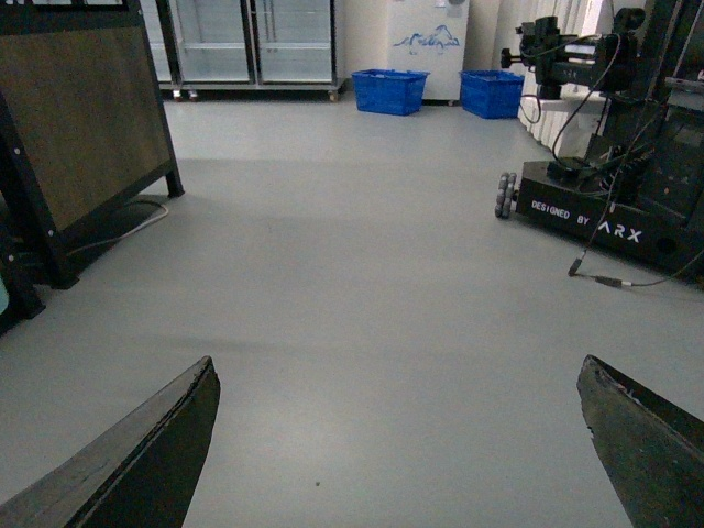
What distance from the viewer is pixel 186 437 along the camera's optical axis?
0.268 feet

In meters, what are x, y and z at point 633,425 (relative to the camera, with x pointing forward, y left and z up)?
(0.081, -0.052, -0.029)

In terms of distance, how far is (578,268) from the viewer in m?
1.14

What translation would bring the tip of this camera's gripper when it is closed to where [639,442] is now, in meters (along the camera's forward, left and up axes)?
(-0.021, -0.045, -0.009)

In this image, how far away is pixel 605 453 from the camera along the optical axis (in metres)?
0.09

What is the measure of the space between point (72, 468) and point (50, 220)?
1197 mm

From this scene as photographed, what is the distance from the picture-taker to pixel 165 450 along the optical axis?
0.243 feet

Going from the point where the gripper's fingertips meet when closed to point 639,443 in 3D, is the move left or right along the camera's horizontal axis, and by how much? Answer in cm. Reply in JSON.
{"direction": "right", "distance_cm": 4.5}

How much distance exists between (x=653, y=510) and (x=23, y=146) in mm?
1217

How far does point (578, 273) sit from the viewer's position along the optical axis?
1131 millimetres

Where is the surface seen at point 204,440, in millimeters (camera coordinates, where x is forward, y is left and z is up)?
(89, 30, -35)

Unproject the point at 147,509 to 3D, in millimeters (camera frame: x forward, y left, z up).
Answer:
(71, 33, -39)

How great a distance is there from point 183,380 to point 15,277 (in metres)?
1.14

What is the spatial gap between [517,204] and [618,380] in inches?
52.79

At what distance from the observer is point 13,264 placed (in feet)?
3.15

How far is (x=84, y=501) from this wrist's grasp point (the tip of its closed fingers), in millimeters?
61

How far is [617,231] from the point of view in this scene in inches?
45.58

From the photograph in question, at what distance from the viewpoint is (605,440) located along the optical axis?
0.09m

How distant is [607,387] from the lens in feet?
0.29
